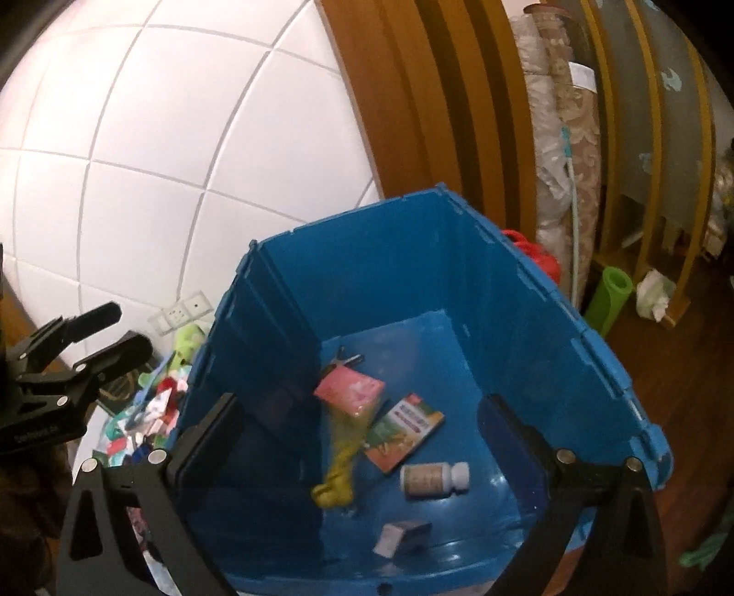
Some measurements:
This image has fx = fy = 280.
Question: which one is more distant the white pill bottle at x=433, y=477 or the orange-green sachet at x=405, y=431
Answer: the orange-green sachet

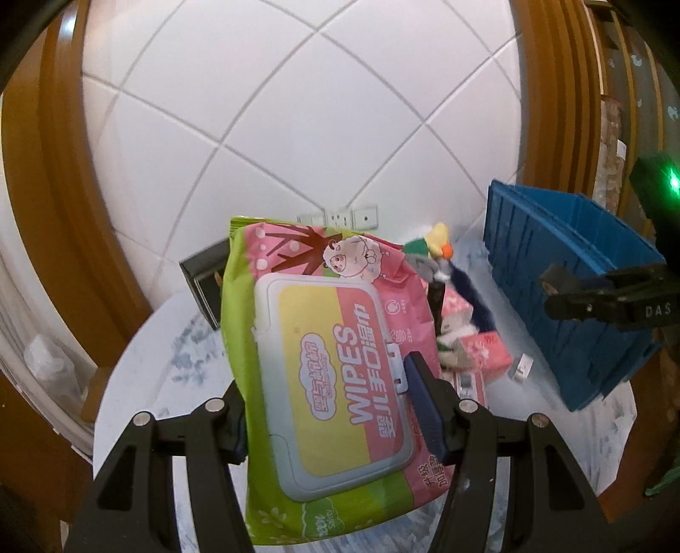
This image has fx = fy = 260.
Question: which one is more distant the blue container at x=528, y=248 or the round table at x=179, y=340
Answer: the round table

